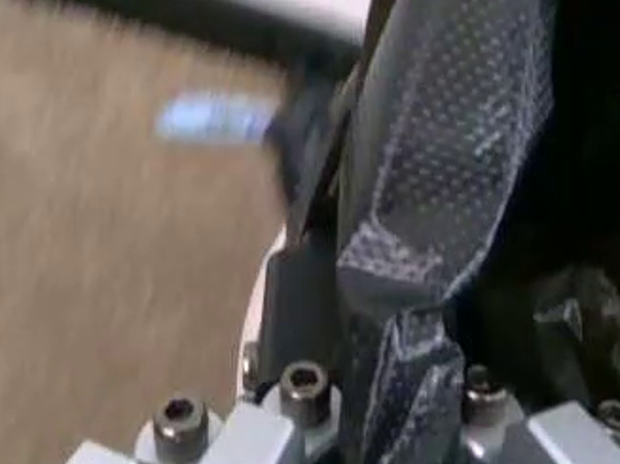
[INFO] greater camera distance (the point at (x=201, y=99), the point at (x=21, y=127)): The point at (x=201, y=99).
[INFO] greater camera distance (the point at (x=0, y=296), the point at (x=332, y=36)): The point at (x=332, y=36).
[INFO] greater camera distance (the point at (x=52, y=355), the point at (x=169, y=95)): The point at (x=169, y=95).
